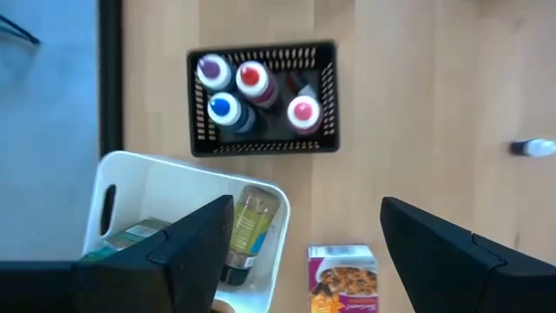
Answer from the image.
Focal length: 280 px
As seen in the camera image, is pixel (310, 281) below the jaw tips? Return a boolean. True.
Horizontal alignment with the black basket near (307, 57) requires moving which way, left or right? Right, as far as I can tell.
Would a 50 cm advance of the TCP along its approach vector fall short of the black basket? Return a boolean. False
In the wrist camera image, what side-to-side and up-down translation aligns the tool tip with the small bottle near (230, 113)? Adjust 5.5 cm to the left and 0.8 cm up.
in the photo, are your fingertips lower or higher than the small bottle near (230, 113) The fingertips are lower in the photo.
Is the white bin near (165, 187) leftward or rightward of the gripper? Hmm, left.
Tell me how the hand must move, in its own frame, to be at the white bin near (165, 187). The TCP reaches the white bin near (165, 187) after a tool-frame translation of 15.7 cm to the left, 10.0 cm down and 22.6 cm forward.
